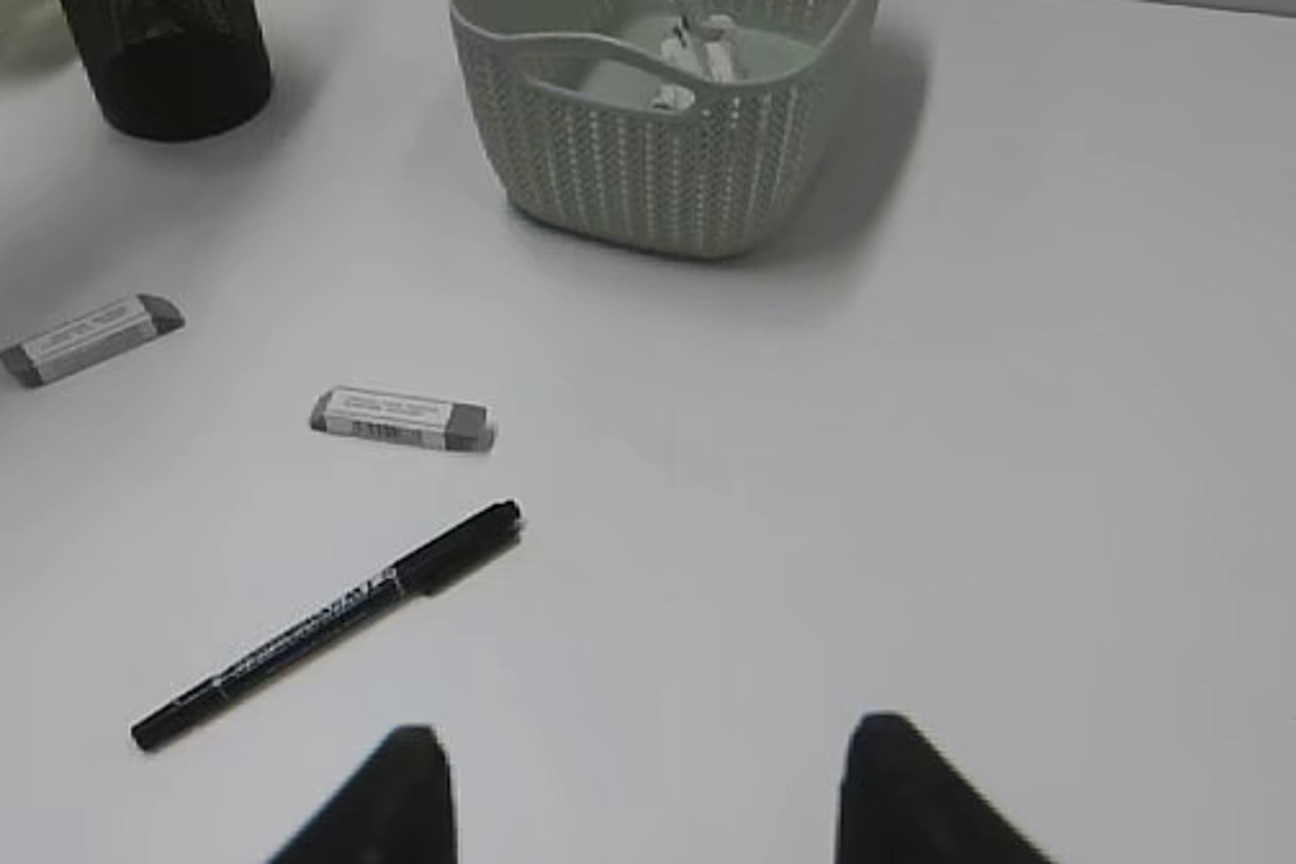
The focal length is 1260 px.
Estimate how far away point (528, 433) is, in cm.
45.4
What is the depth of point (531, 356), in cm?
47.8
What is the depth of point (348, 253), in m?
0.514
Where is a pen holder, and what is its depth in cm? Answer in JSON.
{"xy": [163, 52], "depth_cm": 53.2}
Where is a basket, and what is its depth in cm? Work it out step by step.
Location: (662, 137)
Opposite edges: (474, 122), (837, 122)
Apparent span = 837 - 474 = 363 px
Actual span: about 14.0 cm
Depth = focal length * actual span / apparent span = 1260 * 14.0 / 363 = 48.6 cm
